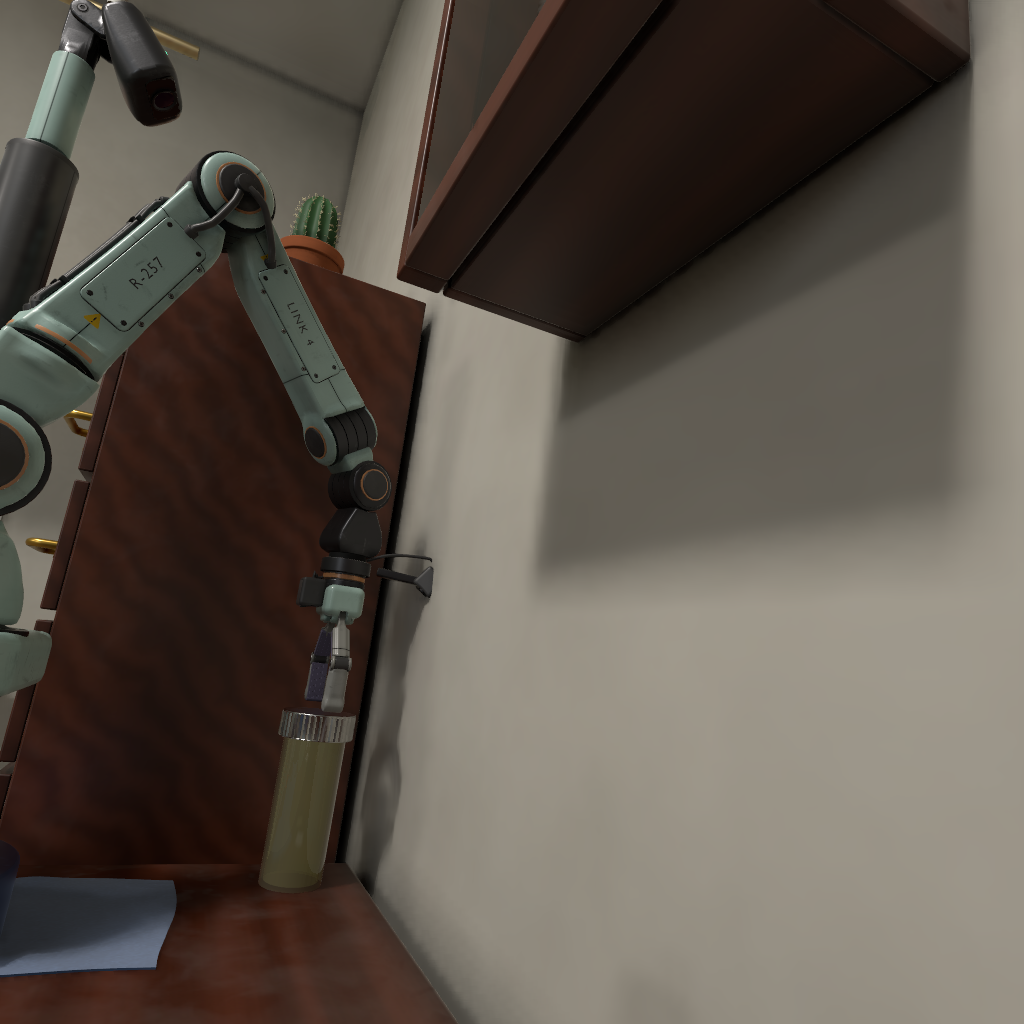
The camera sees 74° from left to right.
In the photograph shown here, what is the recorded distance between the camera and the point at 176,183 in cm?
206.3

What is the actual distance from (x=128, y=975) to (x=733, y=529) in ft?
1.403

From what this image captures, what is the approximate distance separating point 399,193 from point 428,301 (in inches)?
20.97

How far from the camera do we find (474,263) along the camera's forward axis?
0.383m

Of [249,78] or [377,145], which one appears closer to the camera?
[377,145]

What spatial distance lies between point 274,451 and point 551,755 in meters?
0.496

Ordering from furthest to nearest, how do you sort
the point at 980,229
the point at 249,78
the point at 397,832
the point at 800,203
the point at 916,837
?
the point at 249,78
the point at 397,832
the point at 800,203
the point at 980,229
the point at 916,837

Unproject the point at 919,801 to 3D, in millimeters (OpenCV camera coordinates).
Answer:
(119, 84, 197)

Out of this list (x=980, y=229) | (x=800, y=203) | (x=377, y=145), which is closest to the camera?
(x=980, y=229)

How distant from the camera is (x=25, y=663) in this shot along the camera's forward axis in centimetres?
44.2

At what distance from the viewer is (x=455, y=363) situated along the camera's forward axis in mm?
720

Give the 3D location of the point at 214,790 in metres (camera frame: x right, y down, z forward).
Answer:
(-0.292, 0.274, 0.665)

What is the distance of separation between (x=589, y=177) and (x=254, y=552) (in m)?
0.546

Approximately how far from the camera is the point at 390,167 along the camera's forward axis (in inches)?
58.33

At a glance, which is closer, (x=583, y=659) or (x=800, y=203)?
(x=800, y=203)

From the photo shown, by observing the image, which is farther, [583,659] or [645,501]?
[583,659]

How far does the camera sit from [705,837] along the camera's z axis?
0.882ft

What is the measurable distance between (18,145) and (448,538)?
47.9 cm

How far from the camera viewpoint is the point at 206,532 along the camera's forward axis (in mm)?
697

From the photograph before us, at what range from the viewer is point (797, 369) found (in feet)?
0.903

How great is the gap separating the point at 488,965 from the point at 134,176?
233.2 cm

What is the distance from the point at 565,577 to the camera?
413 mm

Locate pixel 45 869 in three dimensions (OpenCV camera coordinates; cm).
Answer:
(-37.4, 28.7, 54.2)
